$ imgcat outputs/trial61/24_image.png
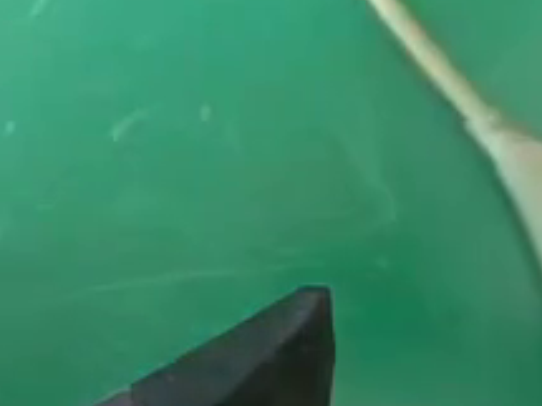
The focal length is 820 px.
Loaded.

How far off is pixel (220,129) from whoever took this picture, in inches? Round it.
About 6 in
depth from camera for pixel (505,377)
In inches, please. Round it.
About 6 in
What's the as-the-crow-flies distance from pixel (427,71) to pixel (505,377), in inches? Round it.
About 2 in
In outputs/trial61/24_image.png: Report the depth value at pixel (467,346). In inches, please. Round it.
About 6 in
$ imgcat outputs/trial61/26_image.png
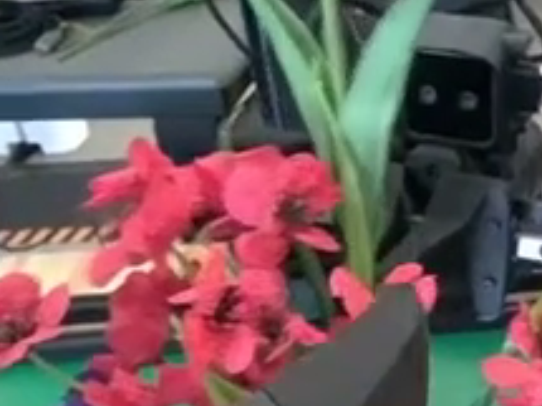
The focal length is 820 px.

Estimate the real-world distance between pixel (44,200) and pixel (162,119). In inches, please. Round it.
About 82 in
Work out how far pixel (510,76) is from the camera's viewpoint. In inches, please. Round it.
About 13 in
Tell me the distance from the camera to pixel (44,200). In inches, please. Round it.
About 117 in
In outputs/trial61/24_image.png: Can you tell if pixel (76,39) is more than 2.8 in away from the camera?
Yes
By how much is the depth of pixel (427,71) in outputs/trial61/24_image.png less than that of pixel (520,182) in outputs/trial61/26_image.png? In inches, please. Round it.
8 in
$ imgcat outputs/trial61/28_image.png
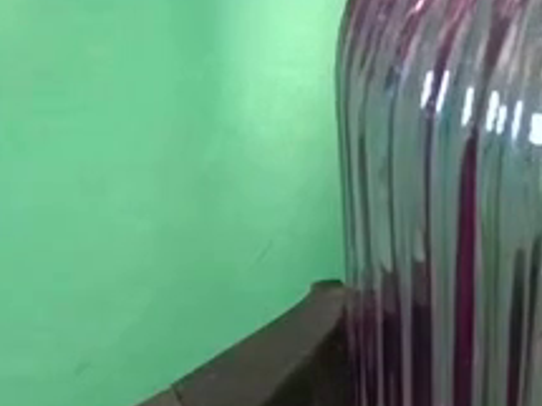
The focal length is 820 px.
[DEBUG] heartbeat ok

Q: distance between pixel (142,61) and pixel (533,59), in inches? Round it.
About 11 in
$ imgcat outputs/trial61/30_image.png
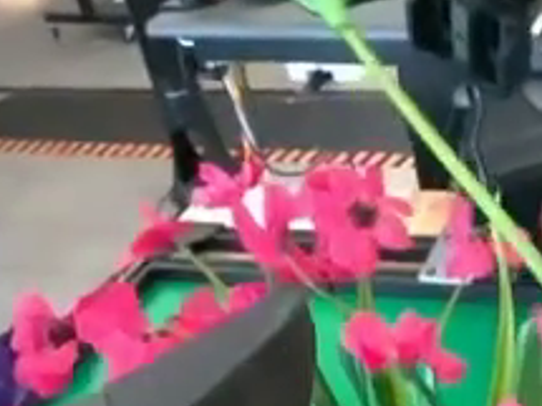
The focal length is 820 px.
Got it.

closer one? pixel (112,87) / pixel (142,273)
Pixel (142,273)
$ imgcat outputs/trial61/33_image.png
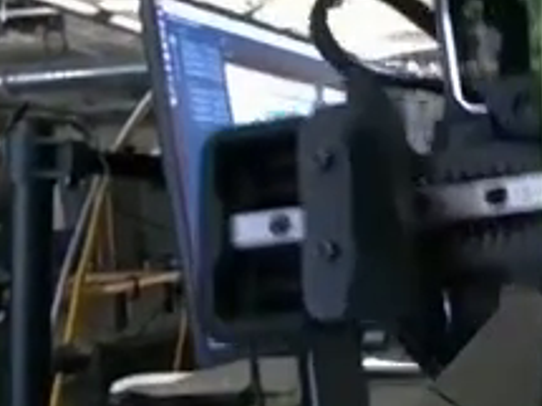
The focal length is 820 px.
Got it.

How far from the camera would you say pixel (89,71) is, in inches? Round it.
About 242 in
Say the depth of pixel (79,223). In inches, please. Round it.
About 46 in
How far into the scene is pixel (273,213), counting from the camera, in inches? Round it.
About 9 in
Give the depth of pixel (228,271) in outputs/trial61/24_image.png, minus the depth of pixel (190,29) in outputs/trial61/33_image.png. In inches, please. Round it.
-32 in
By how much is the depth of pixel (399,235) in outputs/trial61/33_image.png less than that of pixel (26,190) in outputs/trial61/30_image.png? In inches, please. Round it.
118 in
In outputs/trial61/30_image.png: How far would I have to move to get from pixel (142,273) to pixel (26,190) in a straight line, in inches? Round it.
About 97 in
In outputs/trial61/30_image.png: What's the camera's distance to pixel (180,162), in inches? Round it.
About 114 in
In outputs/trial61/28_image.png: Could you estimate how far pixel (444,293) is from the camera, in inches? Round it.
About 3 in
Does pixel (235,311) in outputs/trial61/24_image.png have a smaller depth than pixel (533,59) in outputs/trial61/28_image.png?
No
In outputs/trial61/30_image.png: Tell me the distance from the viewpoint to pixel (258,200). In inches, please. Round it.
About 11 in
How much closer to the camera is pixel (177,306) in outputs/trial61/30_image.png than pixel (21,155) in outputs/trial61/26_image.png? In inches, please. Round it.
99 in
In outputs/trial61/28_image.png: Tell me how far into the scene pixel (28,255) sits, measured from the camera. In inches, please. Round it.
About 8 in
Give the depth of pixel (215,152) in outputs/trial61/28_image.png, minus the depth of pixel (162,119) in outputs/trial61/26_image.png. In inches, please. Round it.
-29 in
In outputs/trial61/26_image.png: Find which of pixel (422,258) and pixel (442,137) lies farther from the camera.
Pixel (442,137)
